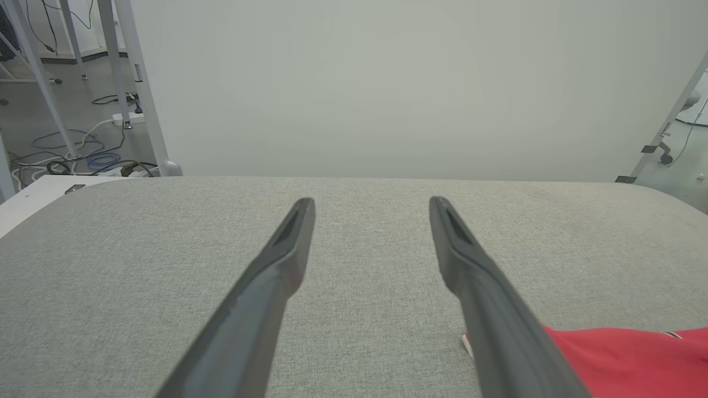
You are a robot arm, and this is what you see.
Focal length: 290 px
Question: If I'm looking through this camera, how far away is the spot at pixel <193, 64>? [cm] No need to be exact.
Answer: 56 centimetres

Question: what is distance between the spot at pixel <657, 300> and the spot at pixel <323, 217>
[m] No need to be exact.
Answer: 0.38 metres

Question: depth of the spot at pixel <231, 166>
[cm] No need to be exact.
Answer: 69 centimetres

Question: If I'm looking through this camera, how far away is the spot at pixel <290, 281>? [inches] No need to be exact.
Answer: 3 inches

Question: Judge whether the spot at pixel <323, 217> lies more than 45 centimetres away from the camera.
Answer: no

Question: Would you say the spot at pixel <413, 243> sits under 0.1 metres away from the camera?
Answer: no

